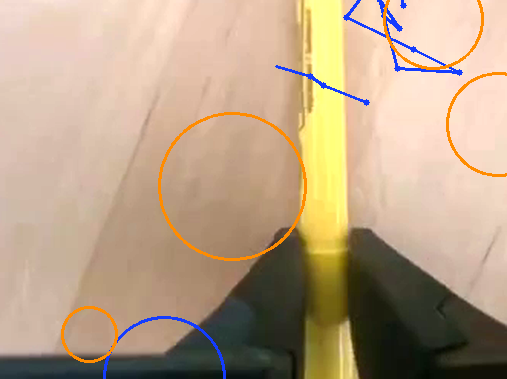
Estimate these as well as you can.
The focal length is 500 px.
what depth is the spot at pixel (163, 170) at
The camera is 10.0 centimeters from the spot at pixel (163, 170).

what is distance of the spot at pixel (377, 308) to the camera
Approximately 7.6 centimeters.

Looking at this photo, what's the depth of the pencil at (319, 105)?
About 9.7 centimeters from the camera.

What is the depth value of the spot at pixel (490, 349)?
About 6.0 centimeters from the camera.

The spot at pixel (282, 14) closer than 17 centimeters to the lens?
Yes

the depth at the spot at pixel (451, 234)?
Looks like 10.4 centimeters.

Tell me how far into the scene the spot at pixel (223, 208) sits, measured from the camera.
It's 10.1 centimeters away.

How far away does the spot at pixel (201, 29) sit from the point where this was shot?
About 9.8 centimeters.

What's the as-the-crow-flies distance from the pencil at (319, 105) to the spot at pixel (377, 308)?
4.1 centimeters or so.

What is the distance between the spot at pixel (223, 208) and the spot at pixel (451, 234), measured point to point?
roughly 4.8 centimeters

